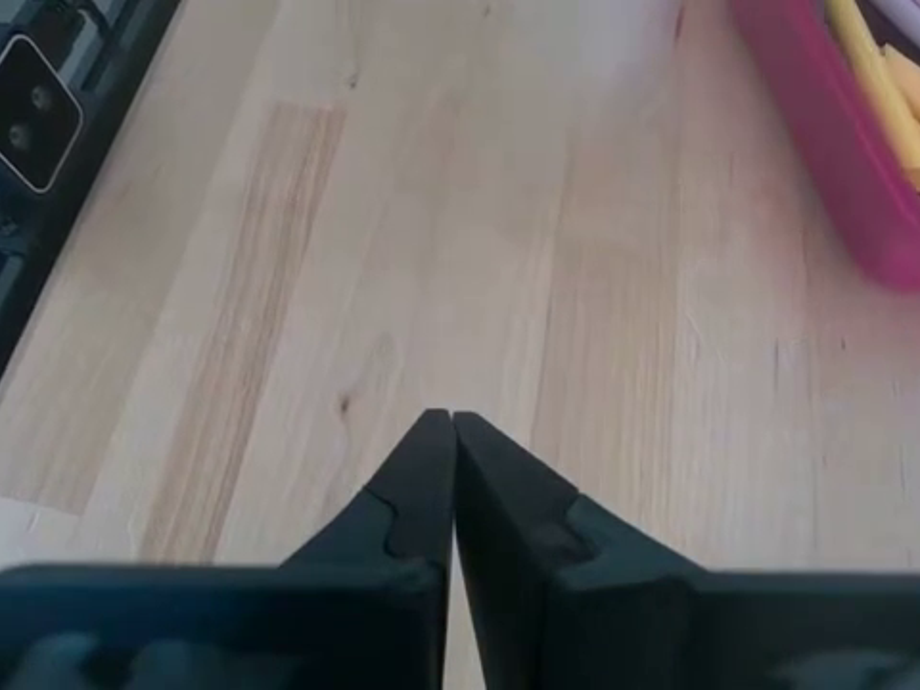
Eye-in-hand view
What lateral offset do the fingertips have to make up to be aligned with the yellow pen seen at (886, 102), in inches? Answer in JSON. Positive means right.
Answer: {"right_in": 7.1}
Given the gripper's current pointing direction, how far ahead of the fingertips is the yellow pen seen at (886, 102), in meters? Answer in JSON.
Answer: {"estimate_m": 0.158}
